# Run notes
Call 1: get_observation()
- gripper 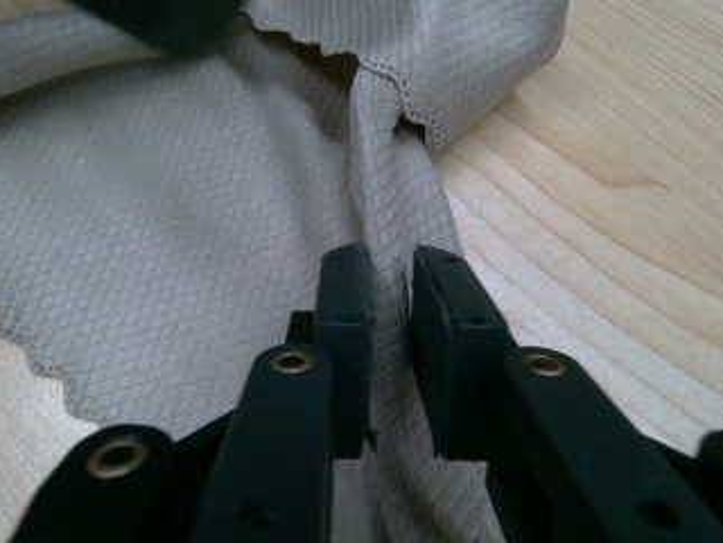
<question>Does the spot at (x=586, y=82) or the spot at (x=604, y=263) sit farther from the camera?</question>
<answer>spot at (x=586, y=82)</answer>
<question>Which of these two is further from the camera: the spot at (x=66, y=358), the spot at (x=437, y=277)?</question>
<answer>spot at (x=66, y=358)</answer>
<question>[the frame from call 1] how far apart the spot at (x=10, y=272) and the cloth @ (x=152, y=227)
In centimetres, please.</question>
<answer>4.0</answer>
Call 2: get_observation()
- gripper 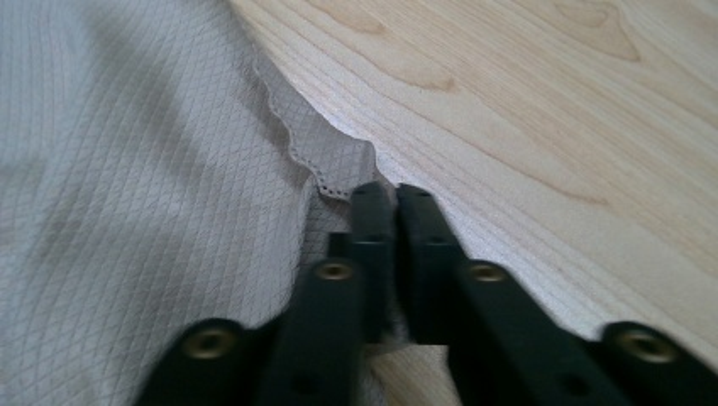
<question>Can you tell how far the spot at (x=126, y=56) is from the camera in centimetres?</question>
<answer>10.1</answer>
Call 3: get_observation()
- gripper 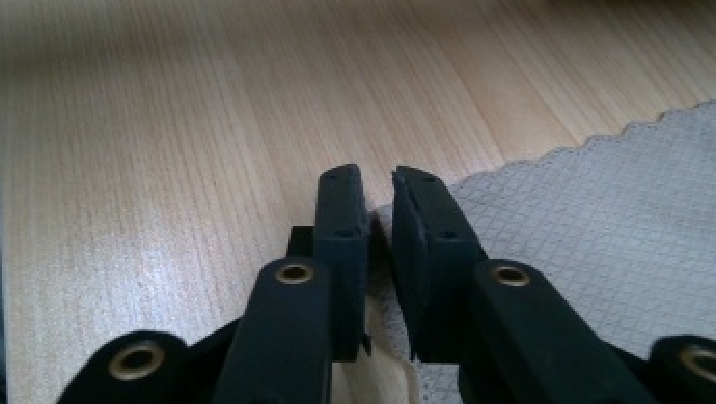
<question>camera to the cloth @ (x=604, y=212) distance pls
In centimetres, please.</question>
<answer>12.3</answer>
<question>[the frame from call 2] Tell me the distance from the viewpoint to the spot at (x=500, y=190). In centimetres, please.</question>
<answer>12.1</answer>
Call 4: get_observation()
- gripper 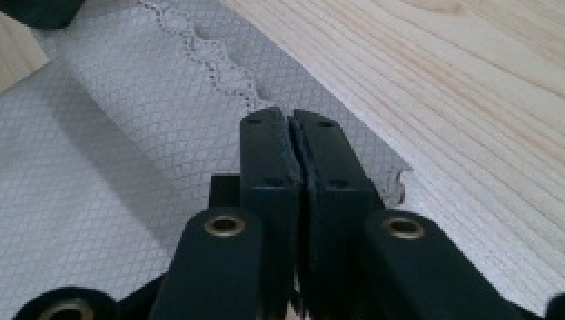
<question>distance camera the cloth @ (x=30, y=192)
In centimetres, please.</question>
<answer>15.7</answer>
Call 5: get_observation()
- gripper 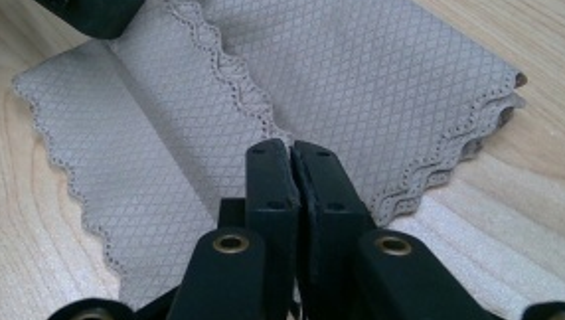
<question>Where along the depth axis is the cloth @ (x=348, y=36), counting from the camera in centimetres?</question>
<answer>14.8</answer>
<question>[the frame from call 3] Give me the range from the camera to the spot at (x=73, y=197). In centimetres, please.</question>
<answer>11.0</answer>
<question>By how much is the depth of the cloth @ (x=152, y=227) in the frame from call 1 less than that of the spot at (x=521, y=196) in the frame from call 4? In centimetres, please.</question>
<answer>4.3</answer>
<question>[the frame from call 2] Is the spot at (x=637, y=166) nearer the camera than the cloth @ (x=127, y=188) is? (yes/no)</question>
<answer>no</answer>
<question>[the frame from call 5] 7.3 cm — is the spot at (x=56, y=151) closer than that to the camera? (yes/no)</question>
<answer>no</answer>
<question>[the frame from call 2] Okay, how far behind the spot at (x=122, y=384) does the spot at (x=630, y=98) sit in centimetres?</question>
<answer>5.9</answer>
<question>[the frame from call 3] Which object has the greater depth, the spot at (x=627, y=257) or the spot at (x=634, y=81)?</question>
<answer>spot at (x=634, y=81)</answer>
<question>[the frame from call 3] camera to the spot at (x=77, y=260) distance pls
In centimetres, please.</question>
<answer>10.4</answer>
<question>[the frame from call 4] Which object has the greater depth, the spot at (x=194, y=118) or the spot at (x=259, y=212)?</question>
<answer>spot at (x=194, y=118)</answer>
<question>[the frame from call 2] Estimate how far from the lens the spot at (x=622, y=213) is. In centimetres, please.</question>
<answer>12.2</answer>
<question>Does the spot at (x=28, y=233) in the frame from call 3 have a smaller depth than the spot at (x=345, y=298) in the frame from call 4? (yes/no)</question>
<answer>no</answer>
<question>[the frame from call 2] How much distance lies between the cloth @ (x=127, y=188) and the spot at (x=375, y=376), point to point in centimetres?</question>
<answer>7.9</answer>
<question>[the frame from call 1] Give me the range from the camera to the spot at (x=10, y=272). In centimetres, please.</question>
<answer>12.0</answer>
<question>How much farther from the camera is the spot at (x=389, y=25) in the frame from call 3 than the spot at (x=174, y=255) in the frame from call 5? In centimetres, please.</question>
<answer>3.5</answer>
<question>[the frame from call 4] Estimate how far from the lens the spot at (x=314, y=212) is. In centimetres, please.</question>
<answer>7.6</answer>
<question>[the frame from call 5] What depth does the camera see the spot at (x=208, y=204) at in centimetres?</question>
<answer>11.7</answer>
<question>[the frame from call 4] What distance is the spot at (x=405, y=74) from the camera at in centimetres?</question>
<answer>17.9</answer>
